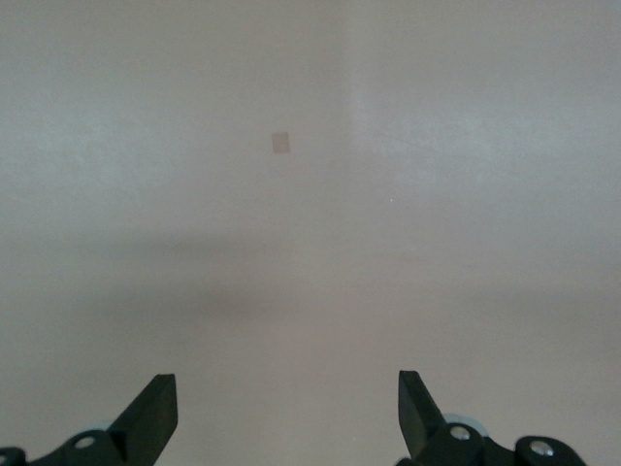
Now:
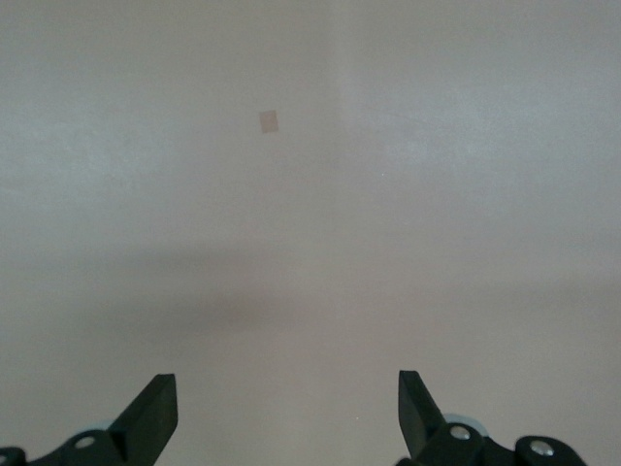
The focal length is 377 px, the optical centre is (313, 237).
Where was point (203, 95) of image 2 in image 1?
[217, 114]
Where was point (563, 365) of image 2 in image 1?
[561, 395]
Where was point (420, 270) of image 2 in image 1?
[424, 295]
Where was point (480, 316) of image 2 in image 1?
[481, 343]
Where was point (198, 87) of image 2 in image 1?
[212, 106]
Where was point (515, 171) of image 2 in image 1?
[523, 202]
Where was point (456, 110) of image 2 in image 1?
[467, 140]
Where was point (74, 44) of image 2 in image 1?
[91, 58]
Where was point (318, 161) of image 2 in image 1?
[328, 184]
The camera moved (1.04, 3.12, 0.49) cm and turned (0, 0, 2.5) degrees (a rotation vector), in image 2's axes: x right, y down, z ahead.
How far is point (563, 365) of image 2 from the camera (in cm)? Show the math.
Same point in image 1: (561, 395)
Lens distortion: small
With the camera's turn undone = (561, 395) rotated by (0, 0, -2.5) degrees = (568, 384)
Parallax in y = 384 - 365 = 19 px
Pixels from centre = 384 - 237 = 147 px
Depth = (focal length * move down - pixels from centre * move ahead) / parallax = (377 * 3.12 - 147 * 0.49) / 19 = (1176.24 - 72.03) / 19 = 1104.21 / 19 = 58.1 cm
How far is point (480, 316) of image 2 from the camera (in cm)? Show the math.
Same point in image 1: (481, 343)
Lens distortion: small
With the camera's turn undone = (481, 343) rotated by (0, 0, -2.5) degrees = (485, 336)
Parallax in y = 336 - 316 = 20 px
Pixels from centre = 336 - 237 = 99 px
Depth = (focal length * move down - pixels from centre * move ahead) / parallax = (377 * 3.12 - 99 * 0.49) / 20 = (1176.24 - 48.51) / 20 = 1127.73 / 20 = 56.4 cm
